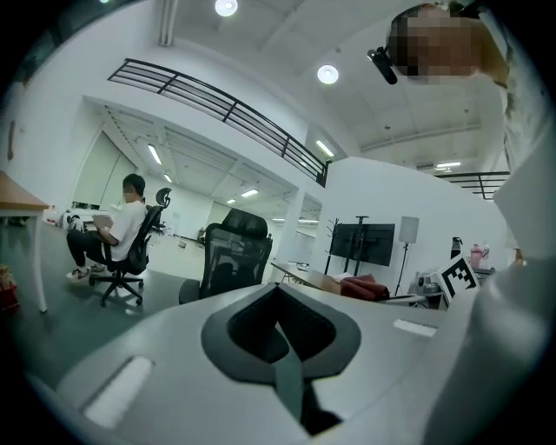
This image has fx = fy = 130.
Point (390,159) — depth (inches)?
169.8
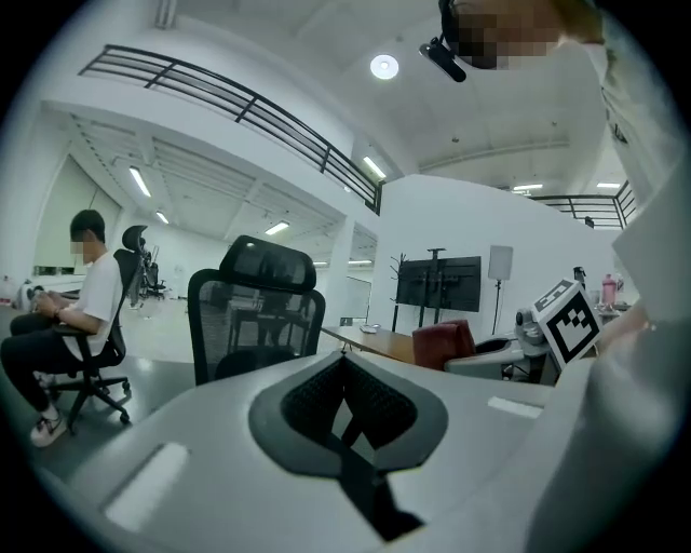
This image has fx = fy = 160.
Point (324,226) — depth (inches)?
150.2
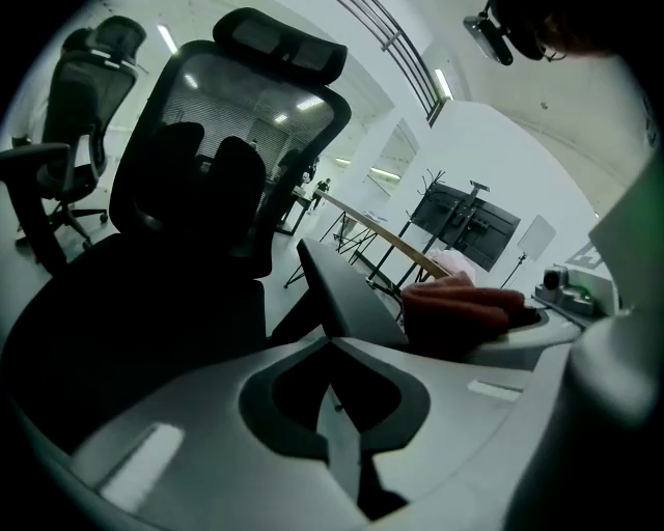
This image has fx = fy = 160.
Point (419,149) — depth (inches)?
84.8
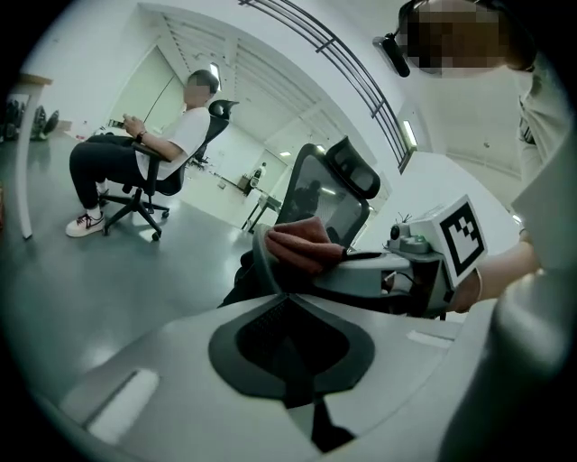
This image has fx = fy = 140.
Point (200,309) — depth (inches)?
25.2
